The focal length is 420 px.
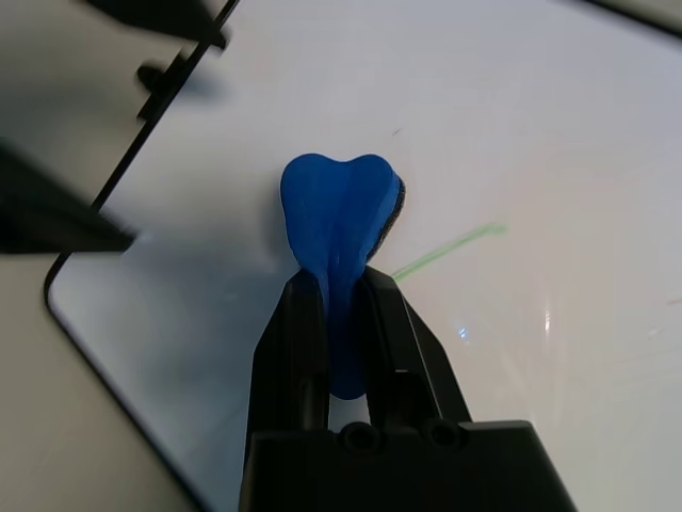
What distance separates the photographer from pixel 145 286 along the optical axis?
0.593 feet

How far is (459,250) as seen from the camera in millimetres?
168

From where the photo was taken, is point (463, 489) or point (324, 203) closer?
point (463, 489)

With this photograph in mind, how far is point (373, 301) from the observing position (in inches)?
4.23

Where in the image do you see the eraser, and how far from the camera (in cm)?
(339, 213), 13.0 cm

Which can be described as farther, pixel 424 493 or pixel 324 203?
pixel 324 203

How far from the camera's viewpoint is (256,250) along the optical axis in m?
0.178

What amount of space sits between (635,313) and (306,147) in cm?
14.5

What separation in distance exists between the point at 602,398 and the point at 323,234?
11.9 centimetres

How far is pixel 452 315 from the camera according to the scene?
0.163 metres

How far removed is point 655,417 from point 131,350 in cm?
20.3

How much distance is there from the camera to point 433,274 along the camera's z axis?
16.7 cm

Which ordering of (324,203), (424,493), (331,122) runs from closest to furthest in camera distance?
(424,493)
(324,203)
(331,122)

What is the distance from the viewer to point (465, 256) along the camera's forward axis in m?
0.167

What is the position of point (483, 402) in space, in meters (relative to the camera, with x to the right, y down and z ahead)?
(0.055, 0.055, 0.156)

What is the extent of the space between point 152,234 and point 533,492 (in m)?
0.172

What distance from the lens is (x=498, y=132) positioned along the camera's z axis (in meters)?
0.174

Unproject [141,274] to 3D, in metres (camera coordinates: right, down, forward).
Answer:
(-0.085, 0.008, 0.182)
